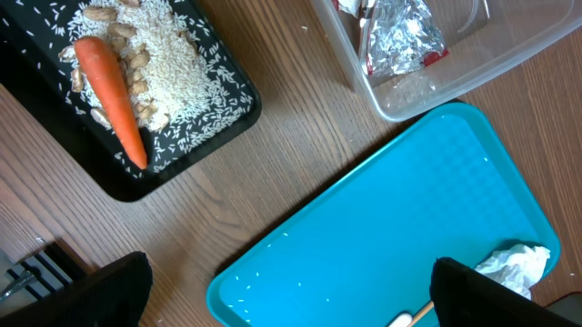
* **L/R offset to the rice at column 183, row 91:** 113 millimeters to the left
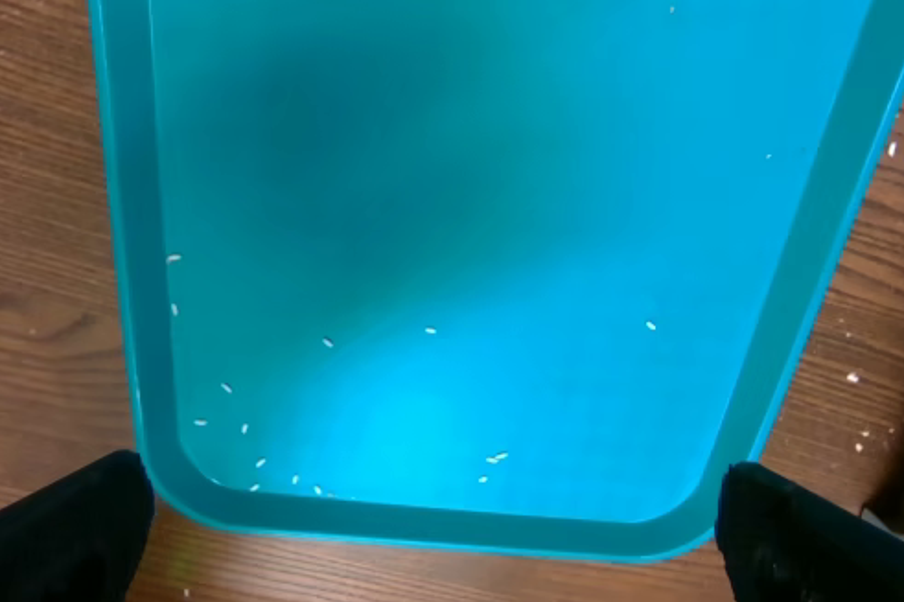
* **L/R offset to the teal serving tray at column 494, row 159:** 24 millimeters to the right
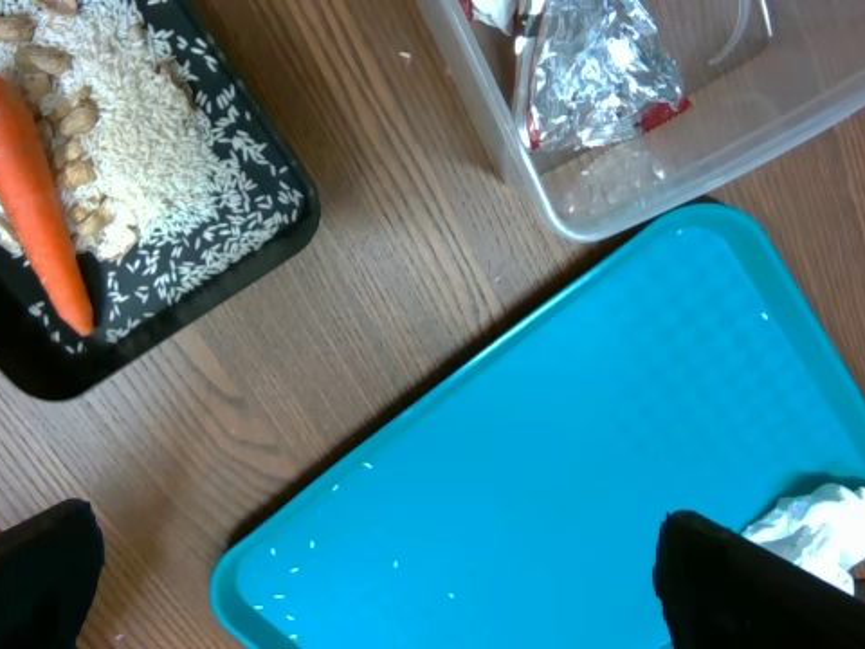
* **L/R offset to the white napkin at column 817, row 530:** 286 millimeters to the right
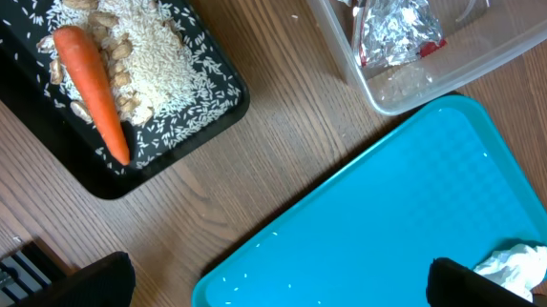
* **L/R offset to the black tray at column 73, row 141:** 210 millimeters to the left
